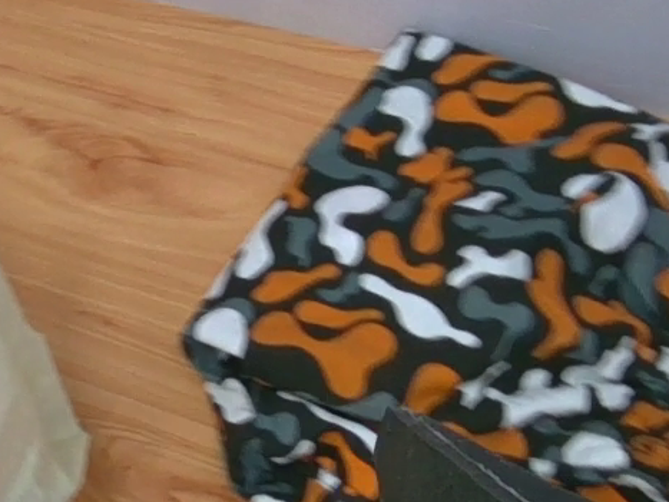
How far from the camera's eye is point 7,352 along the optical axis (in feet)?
1.345

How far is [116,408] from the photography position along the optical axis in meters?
0.511

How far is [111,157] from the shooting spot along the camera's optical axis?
610 mm

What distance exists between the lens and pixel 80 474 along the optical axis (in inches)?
17.47

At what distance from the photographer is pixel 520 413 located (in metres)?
0.486

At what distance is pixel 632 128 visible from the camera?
583 mm

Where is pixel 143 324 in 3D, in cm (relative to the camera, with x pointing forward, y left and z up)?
(54.3, 11.3, -4.3)

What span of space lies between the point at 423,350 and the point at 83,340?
0.196 metres

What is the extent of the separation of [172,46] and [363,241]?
24.5 centimetres

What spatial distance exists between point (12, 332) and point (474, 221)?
252 mm

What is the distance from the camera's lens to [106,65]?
653mm

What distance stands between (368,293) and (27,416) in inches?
7.49

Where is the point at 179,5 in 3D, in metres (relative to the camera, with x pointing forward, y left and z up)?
(0.691, 0.115, 0.181)

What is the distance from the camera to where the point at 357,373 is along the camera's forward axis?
47.7 cm

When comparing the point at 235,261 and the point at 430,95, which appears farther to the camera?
the point at 430,95

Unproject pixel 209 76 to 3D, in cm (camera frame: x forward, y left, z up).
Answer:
(65.5, 8.9, 12.2)

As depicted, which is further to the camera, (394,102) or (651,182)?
(394,102)

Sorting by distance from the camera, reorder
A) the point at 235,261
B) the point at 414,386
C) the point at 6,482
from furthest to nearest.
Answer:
the point at 235,261 > the point at 414,386 > the point at 6,482

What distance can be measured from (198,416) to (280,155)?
192mm

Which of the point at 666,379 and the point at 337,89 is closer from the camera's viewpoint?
the point at 666,379

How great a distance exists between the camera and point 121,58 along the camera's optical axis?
2.159 feet

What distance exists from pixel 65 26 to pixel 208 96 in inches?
5.06

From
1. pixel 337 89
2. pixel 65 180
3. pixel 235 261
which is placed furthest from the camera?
pixel 337 89
